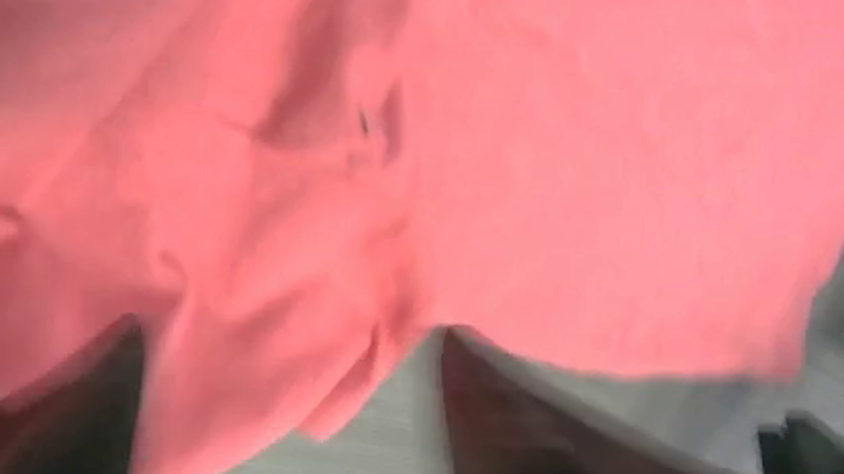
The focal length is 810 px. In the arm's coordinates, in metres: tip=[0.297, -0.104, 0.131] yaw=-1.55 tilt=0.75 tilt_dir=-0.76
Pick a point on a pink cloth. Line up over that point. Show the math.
Pink cloth: pixel (305, 52)
Going straight down, the gripper lands at: (88, 180)
Error right in the picture ≈ 0.075 m
Error up in the picture ≈ 0.031 m
Picture right, in the arm's axes = (cos(yaw), sin(yaw)) = (cos(-1.55), sin(-1.55)) = (0.021, -1.000)
Picture up, in the arm's axes = (-sin(yaw), cos(yaw)) = (1.000, 0.021)
Move = error right × picture right + error up × picture up = 0.075 × (0.021, -1.000) + 0.031 × (1.000, 0.021) = (0.033, -0.074) m
New position = tip + move = (0.297, -0.104) + (0.033, -0.074) = (0.330, -0.178) m
Distance to move = √(0.033² + (-0.074)²) = 0.081 m
Lined up to begin with (within 0.02 m)? 0.081 ≥ 0.02, so no
